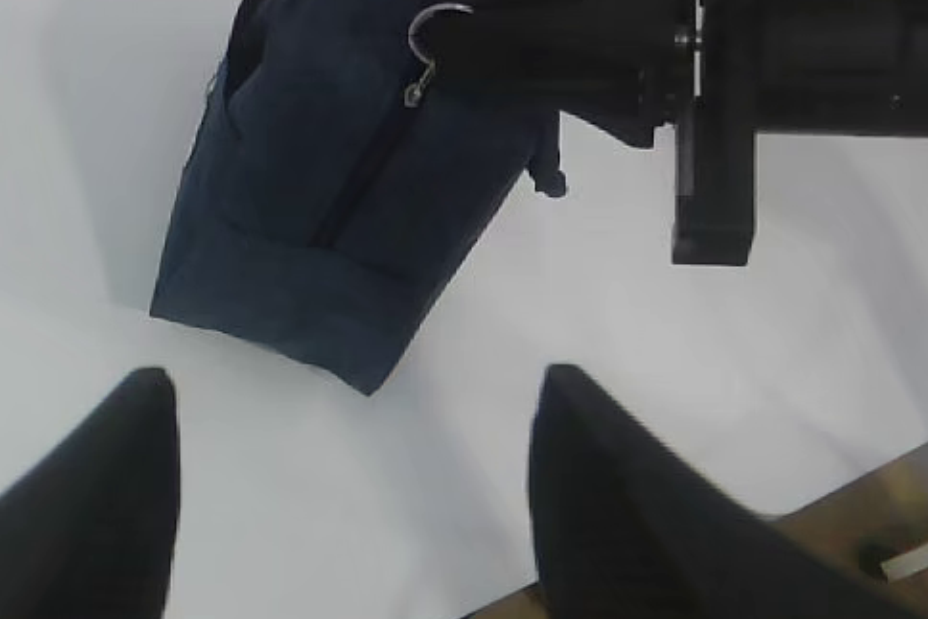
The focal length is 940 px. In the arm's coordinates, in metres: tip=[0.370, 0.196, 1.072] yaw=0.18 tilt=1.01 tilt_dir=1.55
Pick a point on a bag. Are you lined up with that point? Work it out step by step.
Bag: at (344, 179)
Going straight down, the gripper lands: below the picture
Gap right in the picture ≈ 0.051 m
Gap up in the picture ≈ 0.162 m
Picture right, in the arm's axes = (cos(yaw), sin(yaw)) = (cos(0.18), sin(0.18)) = (0.984, 0.179)
Picture up, in the arm's axes = (-sin(yaw), cos(yaw)) = (-0.179, 0.984)
Move = gap right · picture right + gap up · picture up = 0.051 · (0.984, 0.179) + 0.162 · (-0.179, 0.984) = (0.021, 0.169) m
New position = tip + move = (0.370, 0.196) + (0.021, 0.169) = (0.391, 0.365) m
Length of the move = √(0.021² + 0.169²) = 0.170 m
Lined up (within 0.02 m)? 0.170 ≥ 0.02, so no
